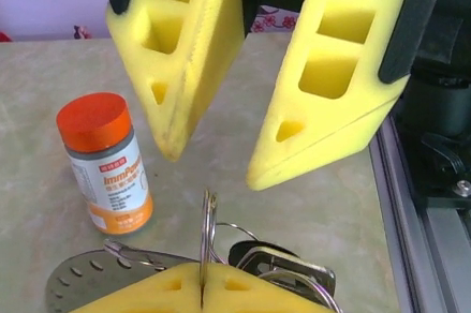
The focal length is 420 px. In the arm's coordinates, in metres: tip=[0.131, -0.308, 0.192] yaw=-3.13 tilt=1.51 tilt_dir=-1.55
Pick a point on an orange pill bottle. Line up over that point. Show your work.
Orange pill bottle: at (106, 161)
Going straight down, the gripper lands: below the picture
Error right in the picture ≈ -0.083 m
Error up in the picture ≈ 0.172 m
Picture right, in the arm's axes = (cos(yaw), sin(yaw)) = (cos(-3.13), sin(-3.13)) = (-1.000, -0.012)
Picture up, in the arm's axes = (-sin(yaw), cos(yaw)) = (0.012, -1.000)
Move = error right × picture right + error up × picture up = -0.083 × (-1.000, -0.012) + 0.172 × (0.012, -1.000) = (0.085, -0.171) m
Goal = tip + move = (0.131, -0.308) + (0.085, -0.171) = (0.216, -0.479) m
Distance to move = √(0.085² + (-0.171)²) = 0.191 m
Lined up before the move (within 0.02 m)? 0.191 ≥ 0.02, so no
